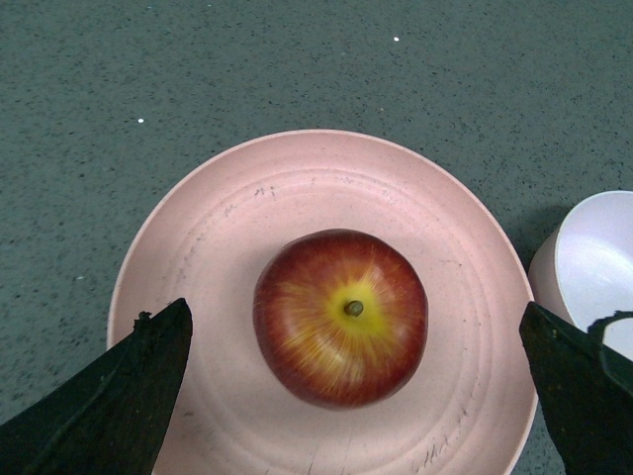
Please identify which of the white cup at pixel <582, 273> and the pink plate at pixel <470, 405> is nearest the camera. pink plate
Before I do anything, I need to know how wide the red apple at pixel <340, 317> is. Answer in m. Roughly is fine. 0.07
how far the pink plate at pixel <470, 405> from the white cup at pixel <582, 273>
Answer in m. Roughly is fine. 0.12
